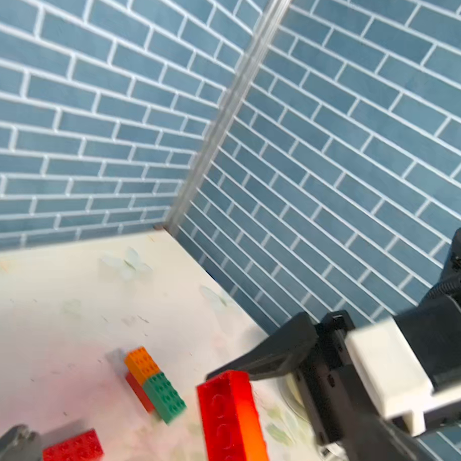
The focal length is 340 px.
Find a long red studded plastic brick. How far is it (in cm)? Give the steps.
Pixel: (242, 434)
Opposite edges: (205, 443), (263, 433)
Apparent size = √((263 - 205)² + (443 - 433)²) = 59 px
True size ≈ 3.2 cm
Depth = focal length × true size / apparent size = 340 × 3.2 / 59 = 18.4 cm
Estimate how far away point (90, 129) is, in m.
0.607
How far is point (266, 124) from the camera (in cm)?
79.3
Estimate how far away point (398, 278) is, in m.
0.669
